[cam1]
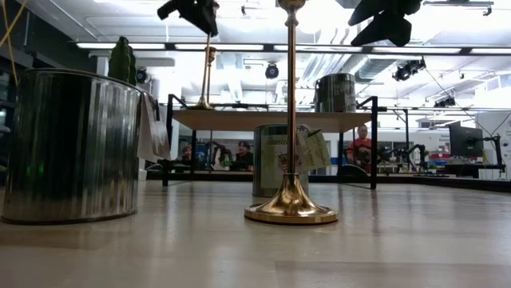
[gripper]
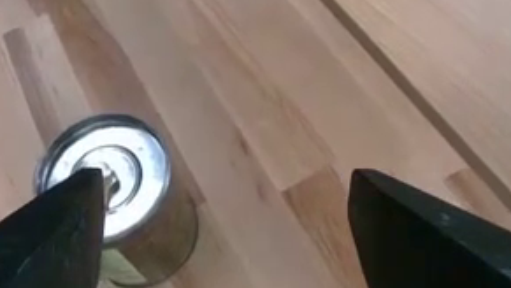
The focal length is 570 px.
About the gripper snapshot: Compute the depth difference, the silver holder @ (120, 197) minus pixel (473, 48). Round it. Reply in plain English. The distance from the camera to the silver holder @ (120, 197) exceeds that to pixel (473, 48) by 2 in.
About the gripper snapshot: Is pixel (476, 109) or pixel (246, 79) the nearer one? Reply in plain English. The nearer to the camera, of pixel (476, 109) and pixel (246, 79), is pixel (476, 109).
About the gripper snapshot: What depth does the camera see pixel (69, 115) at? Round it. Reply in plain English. Measured from the camera, pixel (69, 115) is 17 in away.
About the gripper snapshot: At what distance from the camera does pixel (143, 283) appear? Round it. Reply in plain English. The camera depth at pixel (143, 283) is 14 in.
